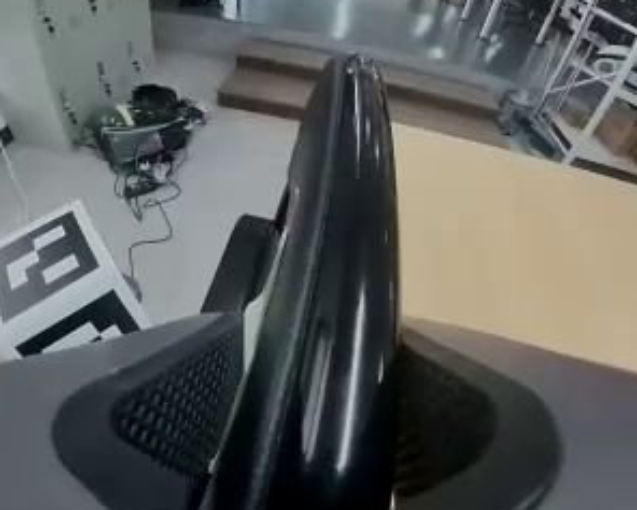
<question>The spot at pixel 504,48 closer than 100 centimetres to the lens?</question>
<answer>no</answer>
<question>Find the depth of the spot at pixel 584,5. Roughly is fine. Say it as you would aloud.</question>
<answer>one hundred ninety-five centimetres</answer>
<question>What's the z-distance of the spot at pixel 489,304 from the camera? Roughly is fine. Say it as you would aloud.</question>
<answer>thirty-four centimetres</answer>
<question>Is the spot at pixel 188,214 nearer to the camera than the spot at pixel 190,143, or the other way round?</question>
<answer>the spot at pixel 188,214</answer>
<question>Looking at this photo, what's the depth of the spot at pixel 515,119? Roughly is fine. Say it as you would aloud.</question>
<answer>one hundred ninety-three centimetres</answer>
